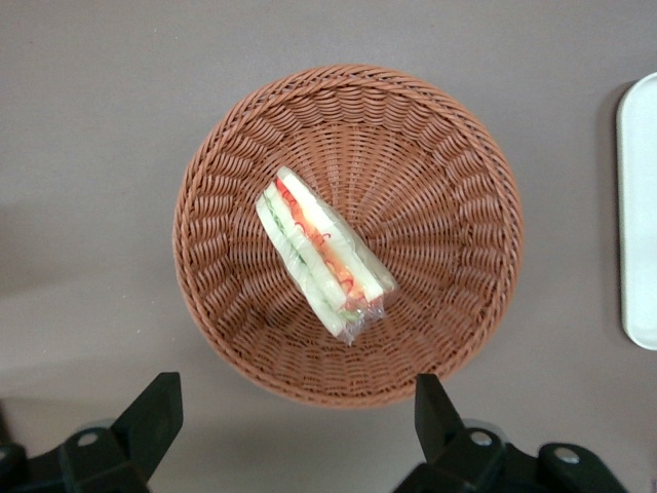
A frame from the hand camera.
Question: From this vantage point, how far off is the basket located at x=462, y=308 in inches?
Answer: ~14.4 in

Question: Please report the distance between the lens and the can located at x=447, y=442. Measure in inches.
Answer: I can't find the can in this picture.

